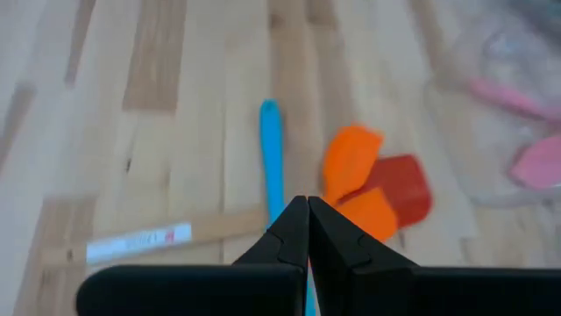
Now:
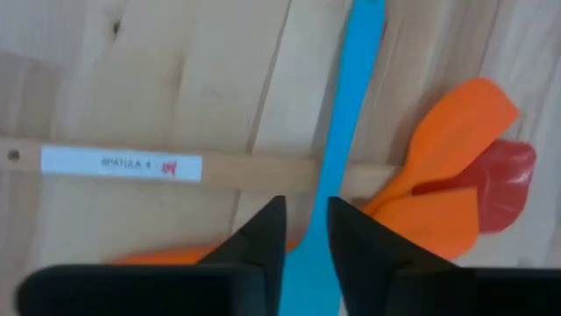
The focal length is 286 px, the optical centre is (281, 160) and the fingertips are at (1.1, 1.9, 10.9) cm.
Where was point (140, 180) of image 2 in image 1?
[151, 252]
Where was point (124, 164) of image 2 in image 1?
[140, 241]
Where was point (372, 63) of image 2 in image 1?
[281, 138]
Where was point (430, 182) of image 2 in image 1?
[348, 193]
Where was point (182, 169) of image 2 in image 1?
[178, 234]
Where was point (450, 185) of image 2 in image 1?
[361, 191]
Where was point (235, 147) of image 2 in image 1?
[211, 210]
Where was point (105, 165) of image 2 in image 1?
[128, 245]
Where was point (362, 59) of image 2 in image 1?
[274, 138]
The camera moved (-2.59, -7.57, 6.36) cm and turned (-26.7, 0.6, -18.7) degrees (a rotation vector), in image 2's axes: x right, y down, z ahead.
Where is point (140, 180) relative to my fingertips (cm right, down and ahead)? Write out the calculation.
Same point in image 1: (151, 252)
Lens distortion: small
With the camera's turn undone = (151, 252) rotated by (26.7, -0.6, 18.7) degrees = (147, 71)
Disparity in y = 71 - 180 = -109 px
Pixels from centre = 71 - 160 = -89 px
Depth = (focal length * move down - pixels from centre * move ahead) / disparity = (286 * (-7.57) - (-89) * 6.36) / (-109) = (-2165.02 - (-566.04)) / (-109) = -1598.98 / (-109) = 14.7 cm
Right of the camera = (x - centre x) * depth / focal length = (140 - 281) * 14.7 / 286 = -7.2 cm
Down from the camera = (y - centre y) * depth / focal length = (180 - 160) * 14.7 / 286 = 1.0 cm
Offset = (right, down, depth) - fingertips = (-7.2, 1.0, 14.7) - (1.1, 1.9, 10.9) = (-8.3, -0.9, 3.8) cm
Between the fingers? no
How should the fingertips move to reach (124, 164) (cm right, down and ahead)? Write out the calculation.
Same point in image 1: (140, 241)
Lens distortion: small
With the camera's turn undone = (140, 241) rotated by (26.7, -0.6, 18.7) degrees = (137, 56)
Disparity in y = 56 - 164 = -108 px
Pixels from centre = 56 - 160 = -104 px
Depth = (focal length * move down - pixels from centre * move ahead) / disparity = (286 * (-7.57) - (-104) * 6.36) / (-108) = (-2165.02 - (-661.44)) / (-108) = -1503.58 / (-108) = 13.9 cm
Right of the camera = (x - centre x) * depth / focal length = (124 - 281) * 13.9 / 286 = -7.6 cm
Down from the camera = (y - centre y) * depth / focal length = (164 - 160) * 13.9 / 286 = 0.2 cm
Offset = (right, down, depth) - fingertips = (-7.6, 0.2, 13.9) - (1.1, 1.9, 10.9) = (-8.7, -1.7, 3.0) cm
Between the fingers? no
